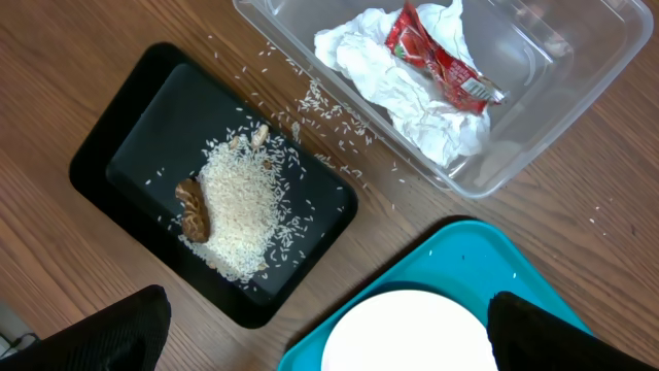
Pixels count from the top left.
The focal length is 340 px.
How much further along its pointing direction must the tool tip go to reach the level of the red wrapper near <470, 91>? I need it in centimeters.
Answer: 23.6 centimeters.
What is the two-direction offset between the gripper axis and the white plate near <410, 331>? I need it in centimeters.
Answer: Right by 8.5 centimeters; down by 22.7 centimeters.
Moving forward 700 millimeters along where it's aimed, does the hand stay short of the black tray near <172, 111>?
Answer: No.
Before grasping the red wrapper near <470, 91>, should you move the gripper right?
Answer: Yes.
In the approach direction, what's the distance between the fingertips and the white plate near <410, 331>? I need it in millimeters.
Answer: 185 millimeters.
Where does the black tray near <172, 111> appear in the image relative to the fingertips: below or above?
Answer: Above.
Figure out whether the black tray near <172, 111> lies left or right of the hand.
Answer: Left.
